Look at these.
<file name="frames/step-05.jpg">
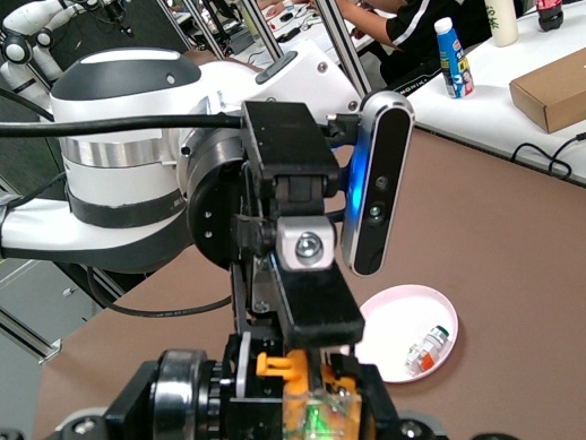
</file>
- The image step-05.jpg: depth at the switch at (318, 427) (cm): 12.8
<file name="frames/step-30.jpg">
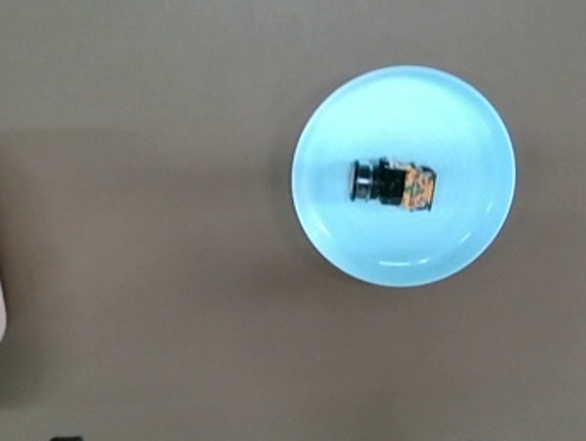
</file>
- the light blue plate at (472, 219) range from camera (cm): 55.2
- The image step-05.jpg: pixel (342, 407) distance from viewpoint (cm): 12.9
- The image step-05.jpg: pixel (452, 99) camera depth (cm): 119.0
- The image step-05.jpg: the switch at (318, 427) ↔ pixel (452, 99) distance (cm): 120.8
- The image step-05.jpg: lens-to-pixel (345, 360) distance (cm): 14.3
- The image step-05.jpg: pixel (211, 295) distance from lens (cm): 105.3
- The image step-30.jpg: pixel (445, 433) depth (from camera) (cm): 61.3
